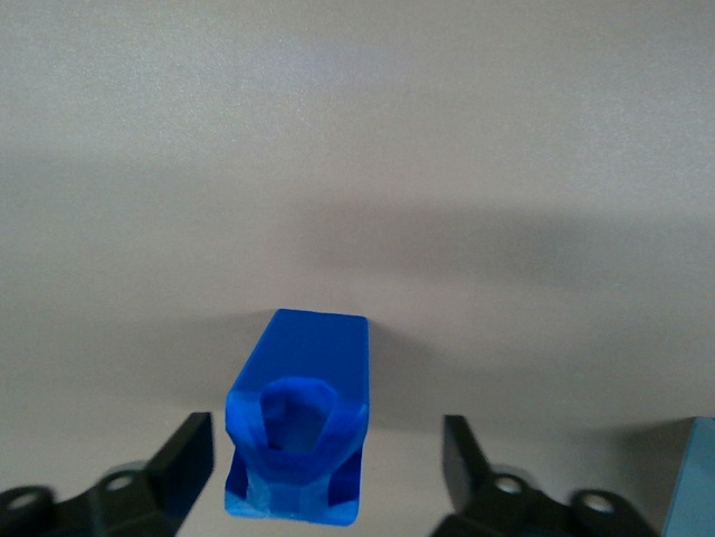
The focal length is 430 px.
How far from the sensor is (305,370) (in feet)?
0.491

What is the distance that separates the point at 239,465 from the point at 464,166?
14.7cm

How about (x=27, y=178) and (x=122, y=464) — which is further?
(x=122, y=464)

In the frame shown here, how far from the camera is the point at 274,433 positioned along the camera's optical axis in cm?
13.3

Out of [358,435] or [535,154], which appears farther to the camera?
[535,154]

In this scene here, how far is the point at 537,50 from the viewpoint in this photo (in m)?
0.178

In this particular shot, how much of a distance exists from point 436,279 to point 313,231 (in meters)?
0.062

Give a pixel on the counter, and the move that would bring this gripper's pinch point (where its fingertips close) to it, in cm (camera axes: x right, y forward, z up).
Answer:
(358, 168), offset (0.8, 3.5, 9.8)

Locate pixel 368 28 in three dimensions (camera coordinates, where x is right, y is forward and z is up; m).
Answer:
(0.002, 0.175, 0.099)

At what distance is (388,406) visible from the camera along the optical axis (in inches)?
8.68

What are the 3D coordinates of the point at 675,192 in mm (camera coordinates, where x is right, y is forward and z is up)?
(141, 193, 34)

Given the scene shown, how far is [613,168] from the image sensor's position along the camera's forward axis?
0.190 meters

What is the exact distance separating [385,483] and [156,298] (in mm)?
154

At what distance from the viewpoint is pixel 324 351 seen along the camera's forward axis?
0.543 feet

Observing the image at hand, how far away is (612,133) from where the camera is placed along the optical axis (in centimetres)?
18.6

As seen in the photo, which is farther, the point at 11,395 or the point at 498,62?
the point at 11,395

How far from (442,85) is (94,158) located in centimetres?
15.5

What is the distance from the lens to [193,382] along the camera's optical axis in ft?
0.711
